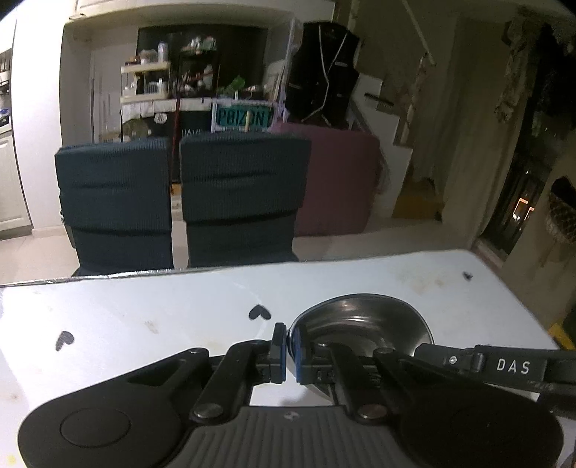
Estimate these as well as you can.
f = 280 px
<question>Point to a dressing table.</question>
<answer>no dressing table visible</answer>
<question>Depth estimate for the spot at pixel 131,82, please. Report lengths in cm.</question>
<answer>about 142.6 centimeters</answer>
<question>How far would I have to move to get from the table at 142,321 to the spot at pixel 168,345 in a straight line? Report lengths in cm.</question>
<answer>about 5.3 centimeters</answer>
